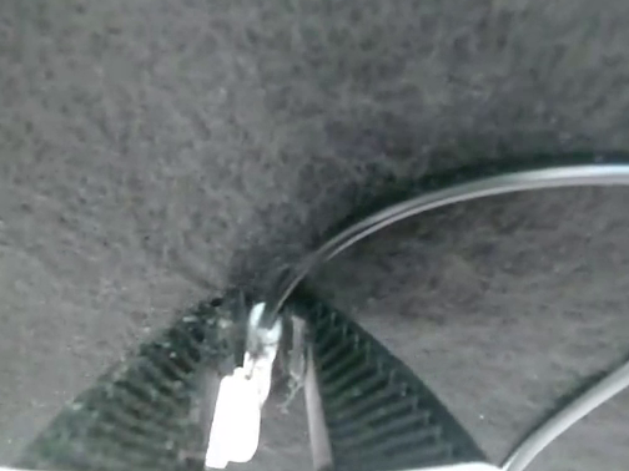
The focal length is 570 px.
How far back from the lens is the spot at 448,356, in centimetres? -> 13.0 centimetres.
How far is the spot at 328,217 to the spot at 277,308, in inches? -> It comes to 1.0 inches.
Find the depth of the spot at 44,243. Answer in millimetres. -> It's roughly 110 millimetres from the lens.
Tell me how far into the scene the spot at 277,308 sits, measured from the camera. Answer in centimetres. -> About 11.5 centimetres from the camera.
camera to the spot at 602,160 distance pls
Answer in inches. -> Its depth is about 3.4 inches.
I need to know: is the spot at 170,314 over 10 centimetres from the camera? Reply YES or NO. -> YES
